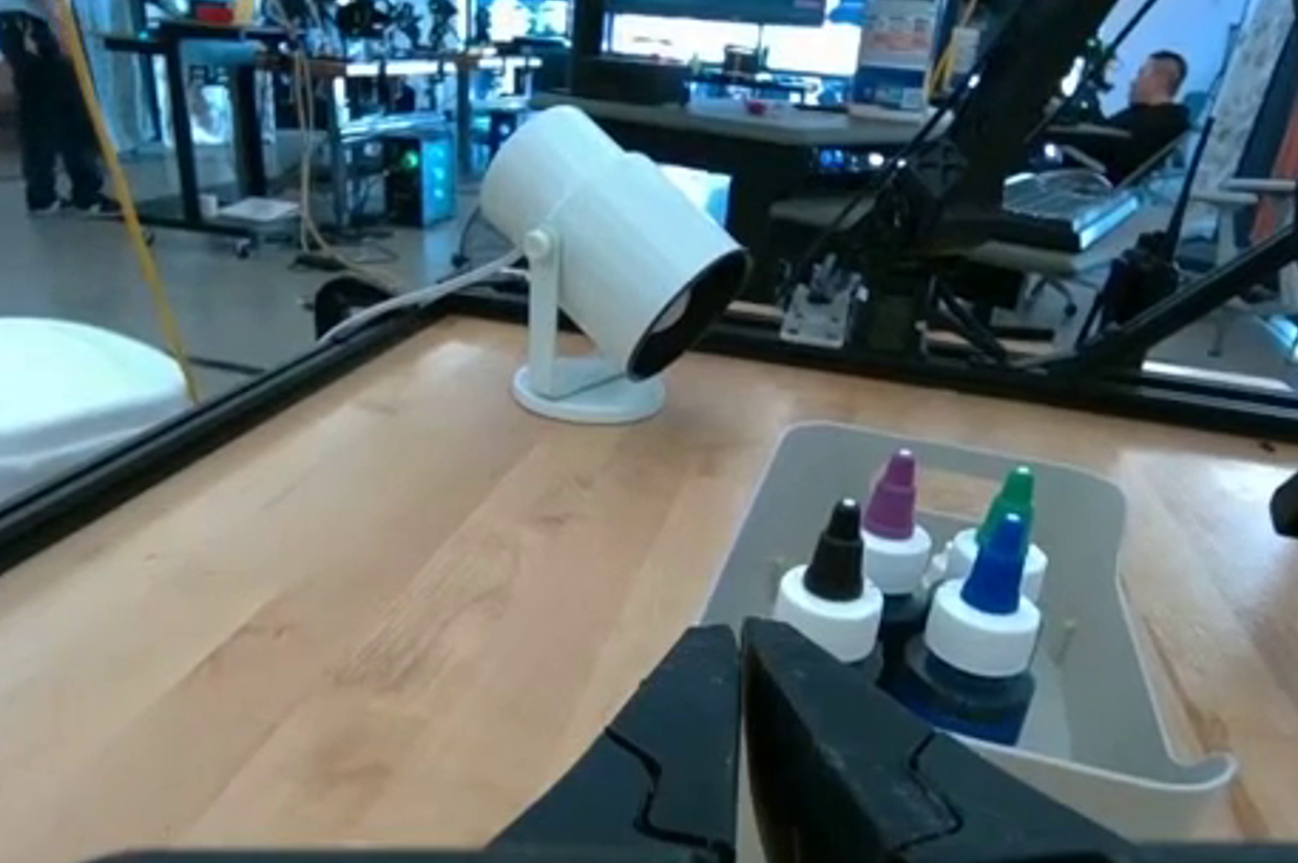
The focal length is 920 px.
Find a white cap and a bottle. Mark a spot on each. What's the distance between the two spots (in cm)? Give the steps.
White cap: at (984, 642), depth ≈ 24.4 cm
Bottle: at (830, 603), depth ≈ 24.2 cm
Offset across the image ≈ 4.3 cm
Depth offset = 24.4 - 24.2 = 0.2 cm
Distance = √(offset across the image² + depth offset²) = √(4.3² + 0.2²) = 4.3 cm
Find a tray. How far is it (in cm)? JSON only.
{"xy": [1083, 671], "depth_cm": 34.8}
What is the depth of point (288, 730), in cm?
31.7
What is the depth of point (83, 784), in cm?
28.7
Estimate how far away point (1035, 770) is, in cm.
22.2
